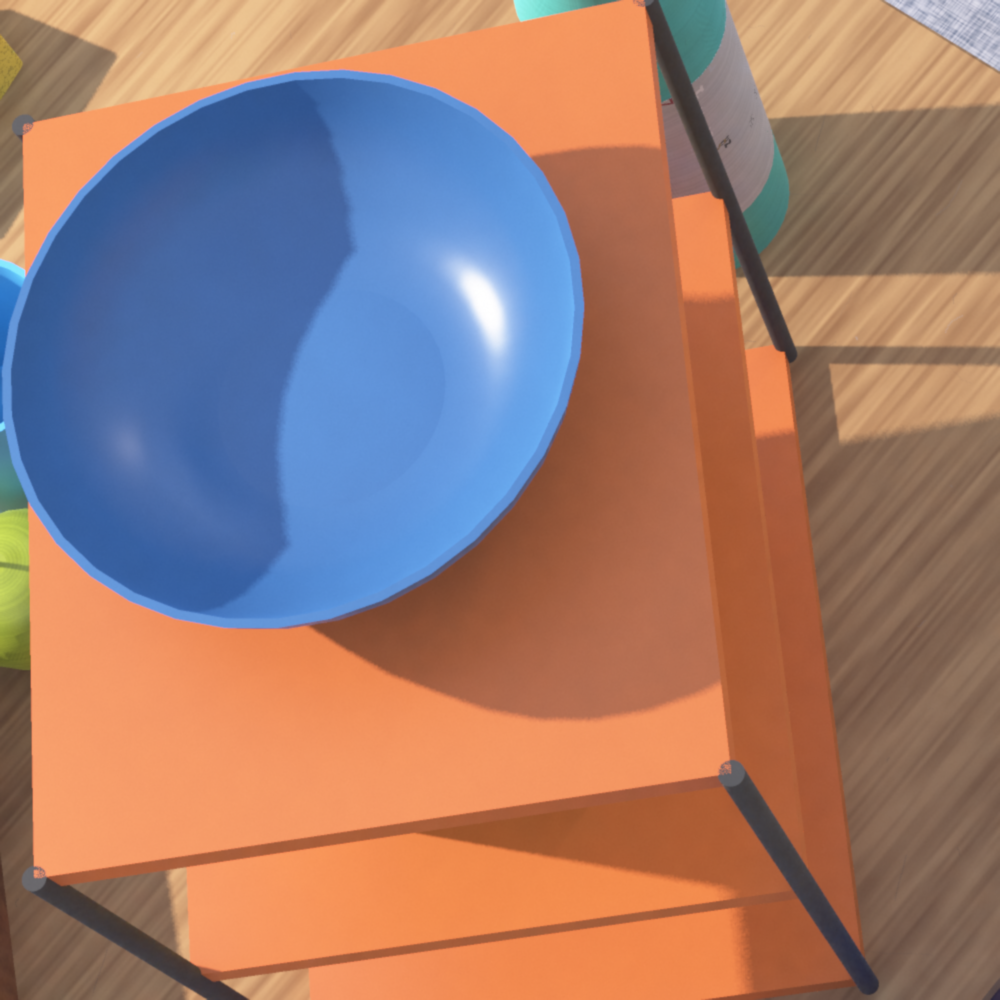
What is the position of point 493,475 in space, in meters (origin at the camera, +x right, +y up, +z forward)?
(-0.002, 0.008, 0.907)

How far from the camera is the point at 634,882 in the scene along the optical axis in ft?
3.323

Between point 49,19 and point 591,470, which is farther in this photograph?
point 49,19

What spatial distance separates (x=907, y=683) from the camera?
1174 mm

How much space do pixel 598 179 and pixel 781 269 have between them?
1.029 feet

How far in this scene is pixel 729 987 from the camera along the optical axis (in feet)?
3.724

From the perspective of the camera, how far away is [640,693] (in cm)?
88.6

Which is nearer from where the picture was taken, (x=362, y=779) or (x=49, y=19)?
(x=362, y=779)

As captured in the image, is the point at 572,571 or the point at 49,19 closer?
the point at 572,571

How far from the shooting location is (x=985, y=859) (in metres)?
1.140

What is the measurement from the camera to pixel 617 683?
889 mm

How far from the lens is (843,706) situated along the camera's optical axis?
1178mm

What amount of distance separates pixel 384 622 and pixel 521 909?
153 mm

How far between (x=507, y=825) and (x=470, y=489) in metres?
0.168

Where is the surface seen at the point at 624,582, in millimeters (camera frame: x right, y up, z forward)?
(38, -25, 901)

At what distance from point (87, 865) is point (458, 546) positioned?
16.0 centimetres

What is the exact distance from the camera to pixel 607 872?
1.016 meters

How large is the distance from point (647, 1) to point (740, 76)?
19.3cm

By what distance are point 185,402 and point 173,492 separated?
1.32 inches

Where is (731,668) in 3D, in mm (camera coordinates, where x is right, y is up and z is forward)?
(82, -59, 1032)

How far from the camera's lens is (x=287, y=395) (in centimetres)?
95.0
